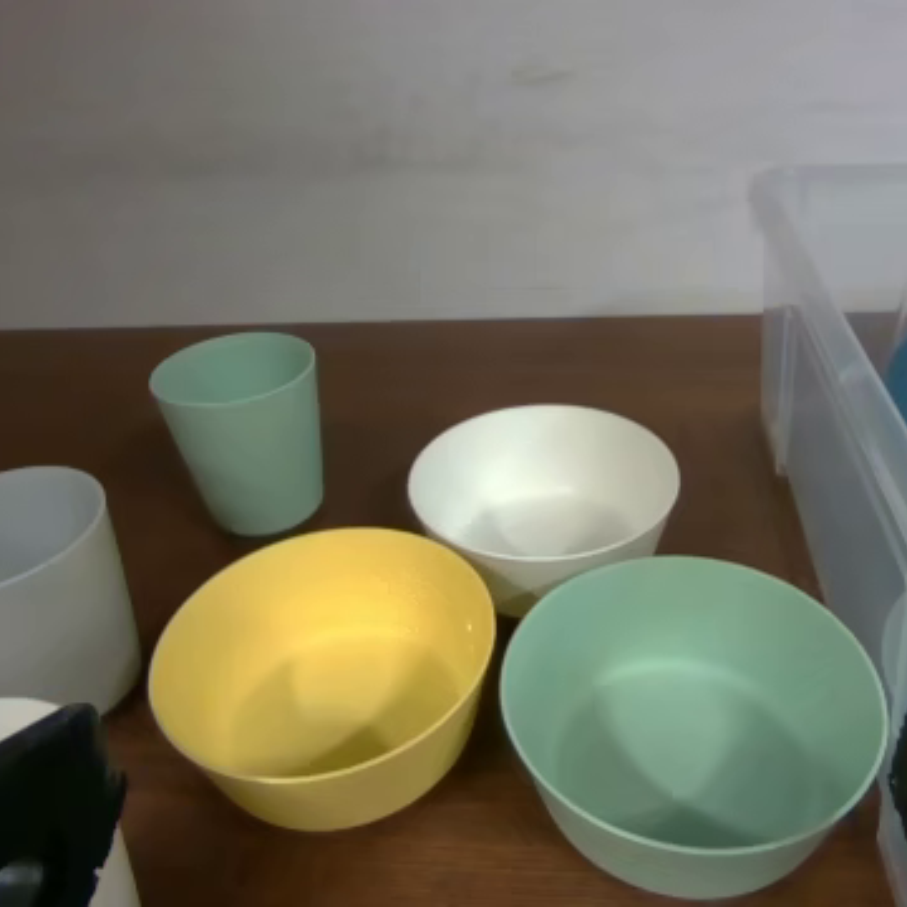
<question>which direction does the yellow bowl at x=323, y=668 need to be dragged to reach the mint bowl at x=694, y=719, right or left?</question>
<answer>Right</answer>
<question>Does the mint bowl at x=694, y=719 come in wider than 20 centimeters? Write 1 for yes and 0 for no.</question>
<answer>0</answer>
